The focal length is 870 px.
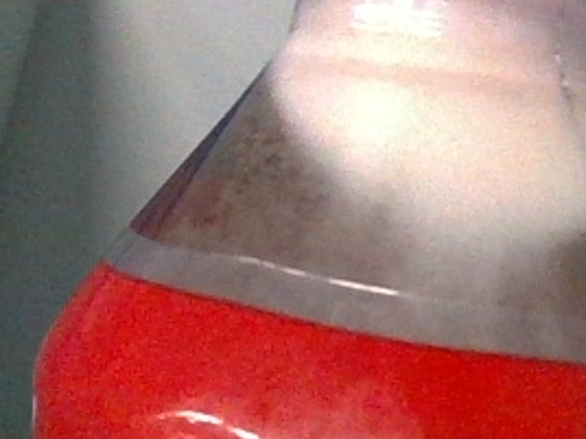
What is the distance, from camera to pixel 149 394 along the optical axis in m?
0.065

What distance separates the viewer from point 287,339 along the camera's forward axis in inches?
2.62

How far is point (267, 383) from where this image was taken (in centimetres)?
6.4

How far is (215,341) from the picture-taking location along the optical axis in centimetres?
6.7

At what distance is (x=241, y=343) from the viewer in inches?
2.61

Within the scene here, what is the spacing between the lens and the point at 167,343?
6.8cm

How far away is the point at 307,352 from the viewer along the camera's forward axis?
6.6 cm
